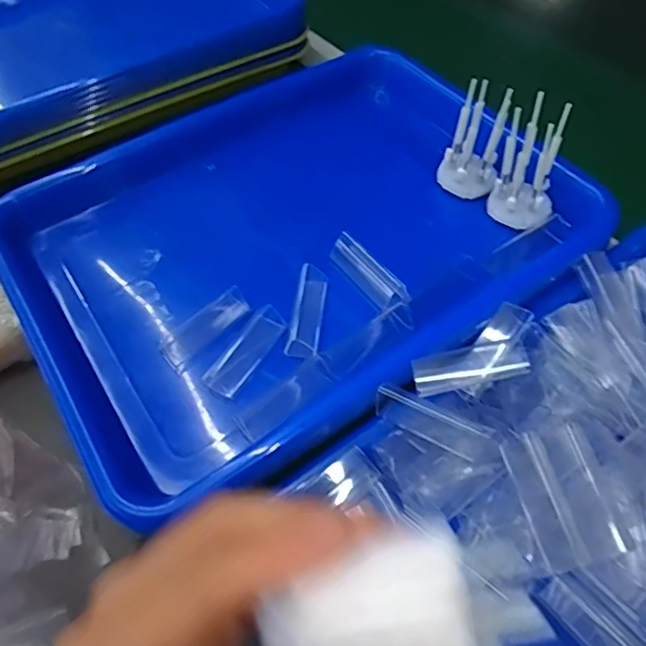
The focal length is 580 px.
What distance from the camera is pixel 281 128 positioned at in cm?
44.0

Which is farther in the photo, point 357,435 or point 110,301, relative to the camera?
point 110,301

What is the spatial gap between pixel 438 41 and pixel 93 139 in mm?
1279

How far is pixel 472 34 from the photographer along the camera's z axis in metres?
1.40

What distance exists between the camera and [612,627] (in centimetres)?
23.5

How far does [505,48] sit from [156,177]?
123.5cm

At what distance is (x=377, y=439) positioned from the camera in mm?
291

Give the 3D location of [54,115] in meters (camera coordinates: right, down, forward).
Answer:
(-0.192, -0.149, 0.409)

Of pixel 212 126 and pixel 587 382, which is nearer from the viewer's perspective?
pixel 587 382

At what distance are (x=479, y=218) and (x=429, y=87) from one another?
14.9 cm

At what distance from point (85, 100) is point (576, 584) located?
0.43m

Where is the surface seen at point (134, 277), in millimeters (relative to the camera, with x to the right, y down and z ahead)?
(-116, -28, 355)

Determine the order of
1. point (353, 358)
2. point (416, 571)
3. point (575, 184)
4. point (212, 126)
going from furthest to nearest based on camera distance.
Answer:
point (212, 126) > point (575, 184) > point (353, 358) > point (416, 571)

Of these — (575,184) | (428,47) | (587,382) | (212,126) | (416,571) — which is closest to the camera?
(416,571)

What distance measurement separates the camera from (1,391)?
1051 millimetres

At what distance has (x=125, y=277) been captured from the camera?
0.35 metres

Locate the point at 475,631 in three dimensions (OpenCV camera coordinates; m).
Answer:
(0.040, 0.080, 0.152)

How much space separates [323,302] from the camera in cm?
34.3

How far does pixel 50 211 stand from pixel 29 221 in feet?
0.05

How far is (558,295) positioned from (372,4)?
4.996 ft

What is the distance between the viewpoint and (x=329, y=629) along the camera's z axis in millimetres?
155

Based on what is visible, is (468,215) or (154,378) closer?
(154,378)

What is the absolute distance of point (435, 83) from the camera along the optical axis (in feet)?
1.56
